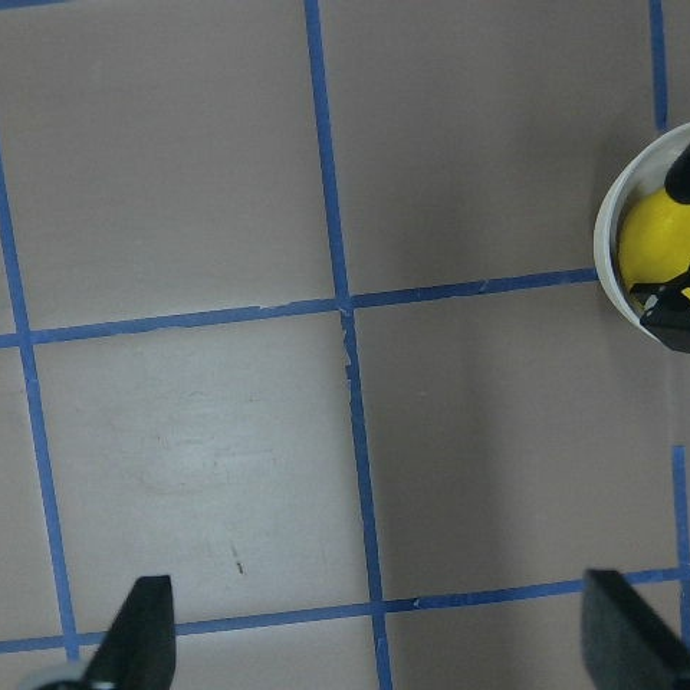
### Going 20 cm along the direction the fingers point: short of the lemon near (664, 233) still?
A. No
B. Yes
B

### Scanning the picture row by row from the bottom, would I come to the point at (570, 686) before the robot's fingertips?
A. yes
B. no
A

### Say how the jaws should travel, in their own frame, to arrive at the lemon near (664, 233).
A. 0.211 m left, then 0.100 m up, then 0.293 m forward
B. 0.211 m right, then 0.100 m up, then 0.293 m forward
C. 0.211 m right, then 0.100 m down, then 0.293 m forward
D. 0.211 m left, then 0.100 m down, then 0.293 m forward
B

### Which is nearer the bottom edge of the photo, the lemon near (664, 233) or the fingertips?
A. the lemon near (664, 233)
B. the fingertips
B

